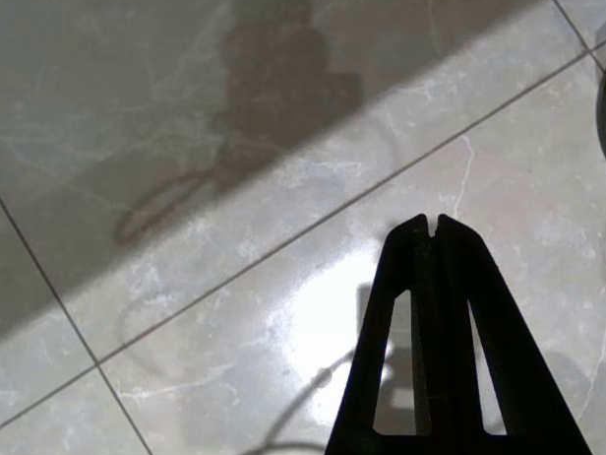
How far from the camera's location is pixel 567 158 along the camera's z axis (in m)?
0.653

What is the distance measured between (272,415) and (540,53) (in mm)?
476

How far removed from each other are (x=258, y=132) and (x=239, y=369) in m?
0.250

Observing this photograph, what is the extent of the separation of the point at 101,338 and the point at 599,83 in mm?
590

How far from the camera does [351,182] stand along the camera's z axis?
2.222 ft

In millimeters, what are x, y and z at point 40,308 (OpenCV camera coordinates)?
(-270, 87, 694)

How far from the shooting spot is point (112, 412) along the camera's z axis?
0.668 metres

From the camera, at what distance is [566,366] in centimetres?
62.0

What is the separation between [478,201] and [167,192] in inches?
12.89

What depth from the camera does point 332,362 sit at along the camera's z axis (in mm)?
648

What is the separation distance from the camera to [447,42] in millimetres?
687

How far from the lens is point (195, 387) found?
2.168 ft

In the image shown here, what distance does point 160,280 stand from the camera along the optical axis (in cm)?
68.3

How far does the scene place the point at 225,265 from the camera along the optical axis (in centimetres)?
67.8

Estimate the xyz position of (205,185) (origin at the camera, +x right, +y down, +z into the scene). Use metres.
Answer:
(-0.100, -0.042, 0.694)

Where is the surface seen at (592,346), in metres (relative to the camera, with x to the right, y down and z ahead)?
(0.299, 0.122, 0.620)

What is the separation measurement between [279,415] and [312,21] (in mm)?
420

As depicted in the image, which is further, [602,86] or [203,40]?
[203,40]

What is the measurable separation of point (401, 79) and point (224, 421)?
0.403m

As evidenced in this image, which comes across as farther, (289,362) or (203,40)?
(203,40)

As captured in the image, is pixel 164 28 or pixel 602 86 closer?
pixel 602 86
